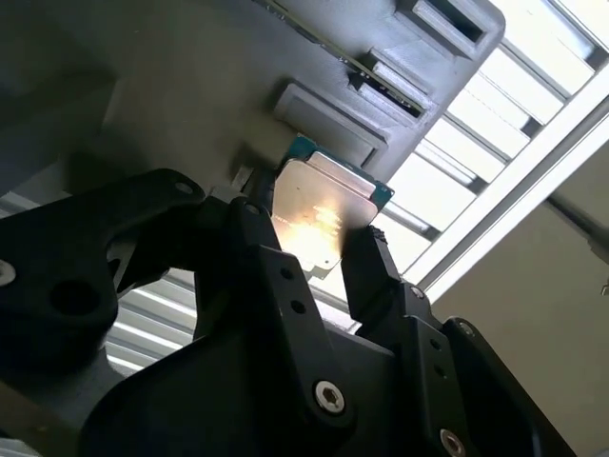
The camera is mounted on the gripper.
Estimate depth: the spot at (395, 146).
A) 197 mm
B) 59 mm
C) 359 mm
D) 108 mm
A)
Check whether the spot at (599, 314) lies at a greater depth than the spot at (575, 87).
A) No
B) Yes
B)
Depth to the spot at (500, 184), please.
A) 219 mm
B) 69 mm
C) 123 mm
A)
Tell me the distance between the camera and the spot at (446, 344).
A) 155 mm
B) 251 mm
C) 59 mm
D) 95 mm
D)
